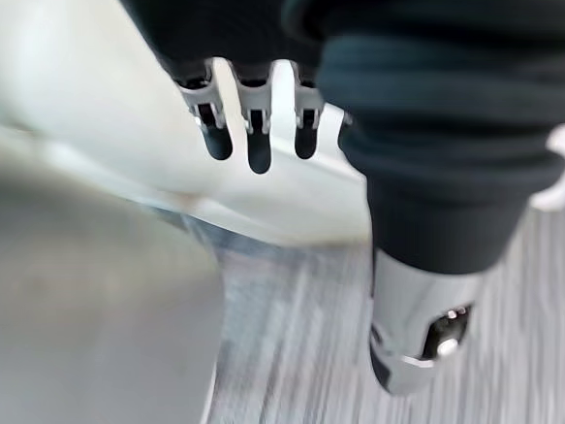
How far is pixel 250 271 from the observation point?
0.638 meters

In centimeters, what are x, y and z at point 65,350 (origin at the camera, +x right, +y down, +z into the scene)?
(-12.8, 8.2, 17.4)

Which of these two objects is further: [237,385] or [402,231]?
[237,385]

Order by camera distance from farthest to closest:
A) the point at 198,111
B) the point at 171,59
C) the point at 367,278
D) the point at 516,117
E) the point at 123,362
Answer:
the point at 367,278, the point at 123,362, the point at 198,111, the point at 171,59, the point at 516,117

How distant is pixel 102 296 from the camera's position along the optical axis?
204 mm

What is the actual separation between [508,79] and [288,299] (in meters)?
0.655

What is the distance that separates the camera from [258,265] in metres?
0.647

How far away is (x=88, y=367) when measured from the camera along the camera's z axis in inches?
7.00

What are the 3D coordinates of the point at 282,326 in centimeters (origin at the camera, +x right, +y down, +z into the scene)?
(0.0, 25.4, 64.7)

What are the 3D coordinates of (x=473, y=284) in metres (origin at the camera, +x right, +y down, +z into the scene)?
(0.041, 0.016, 0.062)

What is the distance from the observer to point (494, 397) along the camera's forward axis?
0.887 m

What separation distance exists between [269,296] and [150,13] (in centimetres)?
62.4

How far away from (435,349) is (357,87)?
6.3 cm

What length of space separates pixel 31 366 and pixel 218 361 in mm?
477

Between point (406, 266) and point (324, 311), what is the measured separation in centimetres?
67.3

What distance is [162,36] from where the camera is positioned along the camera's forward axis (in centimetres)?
7.3

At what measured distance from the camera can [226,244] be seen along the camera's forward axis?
2.053 feet

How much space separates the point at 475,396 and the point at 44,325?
43.26 inches

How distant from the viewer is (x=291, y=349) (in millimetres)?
646

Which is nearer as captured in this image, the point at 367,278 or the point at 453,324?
the point at 453,324

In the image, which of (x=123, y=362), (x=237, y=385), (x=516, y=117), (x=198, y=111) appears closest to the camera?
(x=516, y=117)

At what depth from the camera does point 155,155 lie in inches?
10.69

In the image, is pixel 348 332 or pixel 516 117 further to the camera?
pixel 348 332
